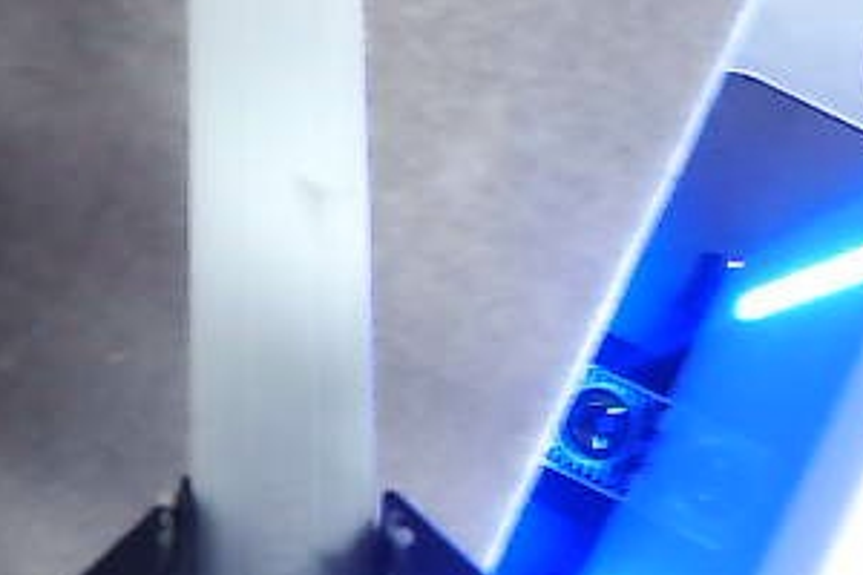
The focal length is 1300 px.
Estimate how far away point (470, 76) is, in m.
0.228
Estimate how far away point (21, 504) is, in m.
0.220
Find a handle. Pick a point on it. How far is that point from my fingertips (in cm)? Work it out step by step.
Where the fingertips would meet: pixel (283, 539), depth: about 13.3 cm
Handle: pixel (277, 306), depth: about 11.7 cm
Ahead = object depth - fingertip depth = 11.7 - 13.3 = -1.6 cm
Right of the fingertips: about -0.1 cm
Down from the fingertips: about -2.4 cm
Distance = sqrt(ahead^2 + right^2 + down^2) = sqrt((-1.6)^2 + (-0.1)^2 + (-2.4)^2) = 2.9 cm
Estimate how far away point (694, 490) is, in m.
0.749
